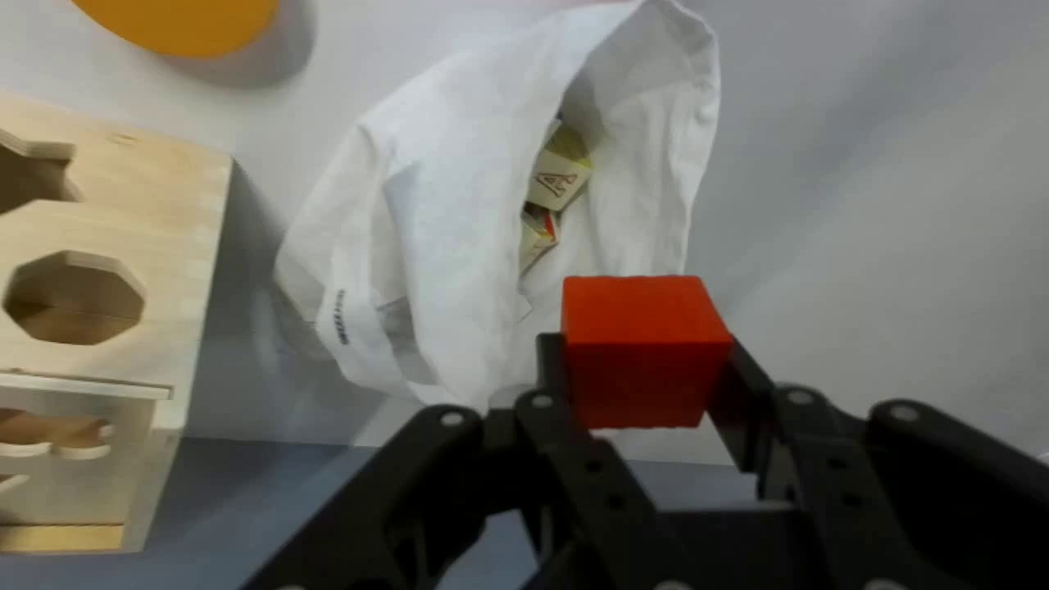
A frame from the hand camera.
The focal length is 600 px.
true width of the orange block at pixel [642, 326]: 1.6 inches
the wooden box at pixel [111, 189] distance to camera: 9.4 inches
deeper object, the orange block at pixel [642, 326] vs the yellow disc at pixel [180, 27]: the yellow disc
